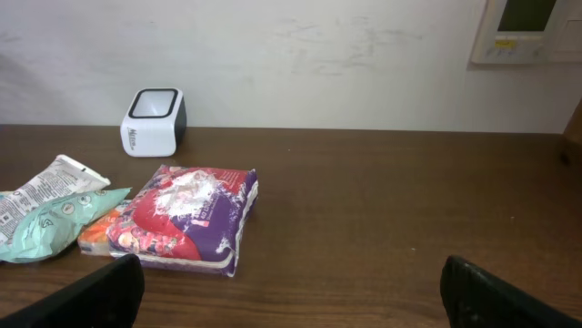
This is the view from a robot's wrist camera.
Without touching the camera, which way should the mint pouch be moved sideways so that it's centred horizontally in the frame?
Right

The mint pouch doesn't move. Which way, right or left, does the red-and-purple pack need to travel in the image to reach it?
Left

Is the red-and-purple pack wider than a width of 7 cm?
Yes

